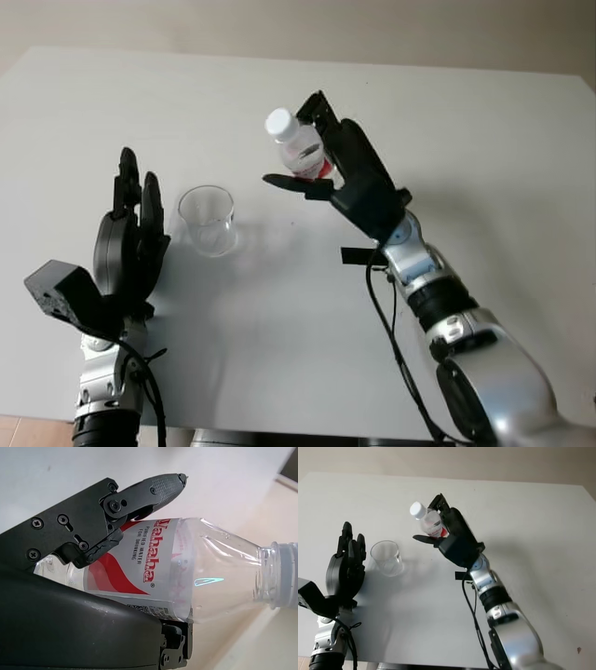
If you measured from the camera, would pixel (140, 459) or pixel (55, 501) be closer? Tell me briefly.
Pixel (55, 501) is closer to the camera.

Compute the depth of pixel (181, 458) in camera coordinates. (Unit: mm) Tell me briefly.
It's 283 mm away.

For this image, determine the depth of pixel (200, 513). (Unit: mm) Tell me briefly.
Roughly 437 mm from the viewpoint.

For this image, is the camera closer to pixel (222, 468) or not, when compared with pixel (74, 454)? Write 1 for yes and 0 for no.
0

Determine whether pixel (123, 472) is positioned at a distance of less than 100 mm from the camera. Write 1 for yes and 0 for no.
0

